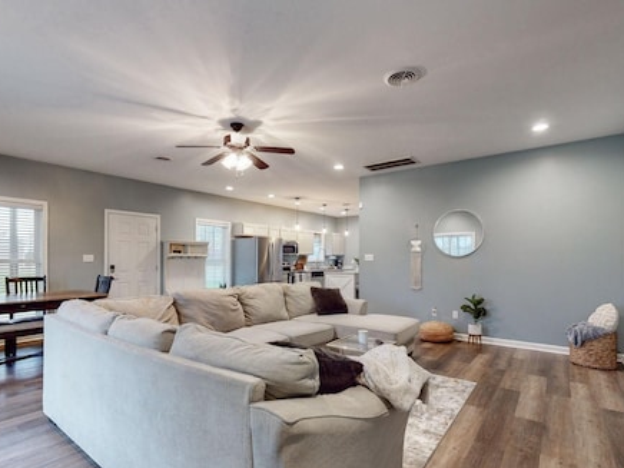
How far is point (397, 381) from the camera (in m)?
1.595
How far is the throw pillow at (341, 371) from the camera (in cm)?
153.4
